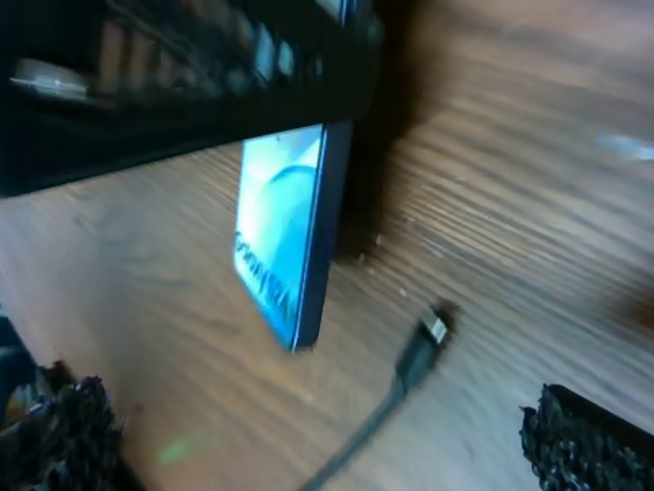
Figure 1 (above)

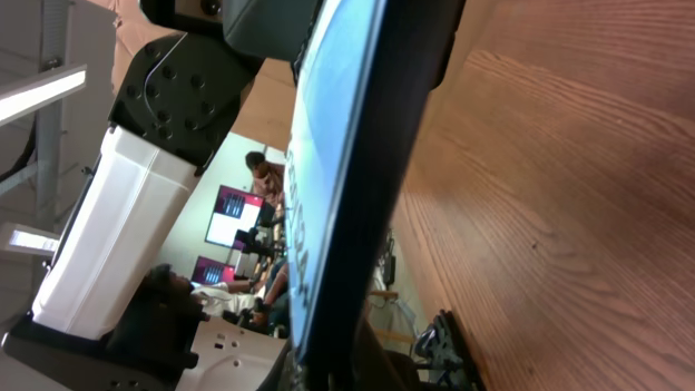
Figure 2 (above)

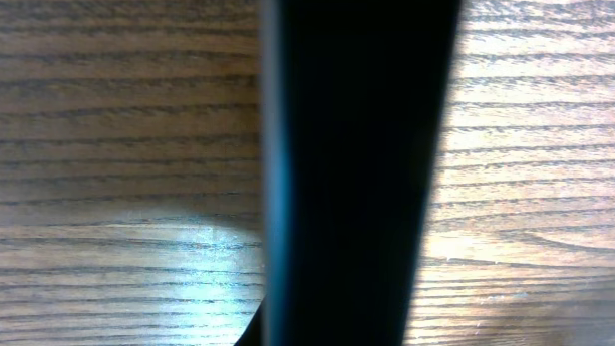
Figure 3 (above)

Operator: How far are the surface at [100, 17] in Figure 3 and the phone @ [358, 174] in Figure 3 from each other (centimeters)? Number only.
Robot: 7.5
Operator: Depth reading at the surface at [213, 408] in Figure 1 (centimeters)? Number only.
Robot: 24.7
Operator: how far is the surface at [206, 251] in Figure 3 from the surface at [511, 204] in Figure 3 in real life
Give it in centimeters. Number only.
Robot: 11.1
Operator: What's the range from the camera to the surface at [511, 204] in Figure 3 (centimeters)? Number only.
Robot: 12.2
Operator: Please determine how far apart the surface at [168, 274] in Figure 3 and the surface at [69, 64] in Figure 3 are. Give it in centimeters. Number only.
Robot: 6.4
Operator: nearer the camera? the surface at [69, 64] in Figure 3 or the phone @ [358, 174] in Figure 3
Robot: surface at [69, 64] in Figure 3
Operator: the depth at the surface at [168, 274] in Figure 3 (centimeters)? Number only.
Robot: 10.1
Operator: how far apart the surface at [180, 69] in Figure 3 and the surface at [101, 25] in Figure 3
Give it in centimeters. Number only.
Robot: 1.8
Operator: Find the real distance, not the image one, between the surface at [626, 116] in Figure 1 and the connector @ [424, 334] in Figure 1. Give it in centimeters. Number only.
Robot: 8.3
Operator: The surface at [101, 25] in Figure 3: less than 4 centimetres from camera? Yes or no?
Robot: No
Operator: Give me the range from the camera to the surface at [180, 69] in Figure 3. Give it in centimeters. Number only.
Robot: 7.9
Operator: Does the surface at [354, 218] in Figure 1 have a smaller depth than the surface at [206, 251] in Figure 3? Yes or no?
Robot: No
